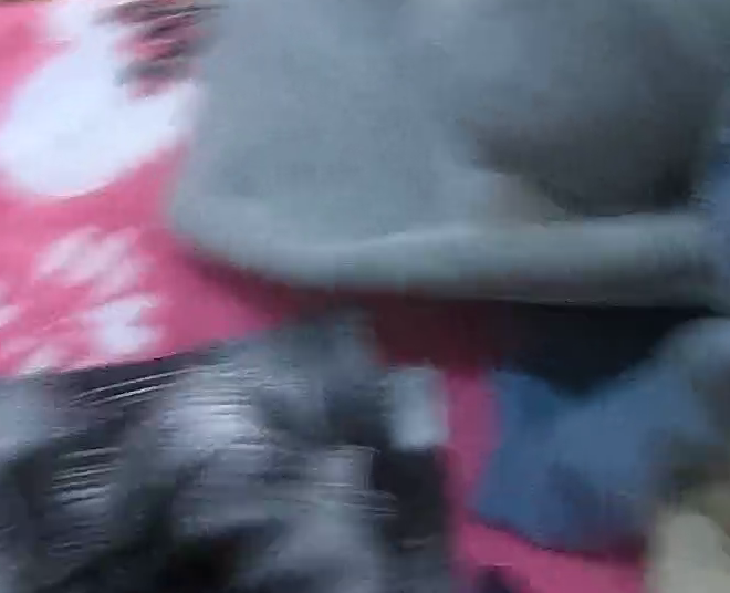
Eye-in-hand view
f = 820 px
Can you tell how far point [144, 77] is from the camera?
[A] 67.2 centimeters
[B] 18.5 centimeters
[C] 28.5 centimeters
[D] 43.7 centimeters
[C] 28.5 centimeters
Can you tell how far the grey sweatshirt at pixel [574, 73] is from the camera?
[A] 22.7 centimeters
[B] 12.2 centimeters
[B] 12.2 centimeters
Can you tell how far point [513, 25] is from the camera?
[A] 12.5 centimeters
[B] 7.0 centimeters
[A] 12.5 centimeters
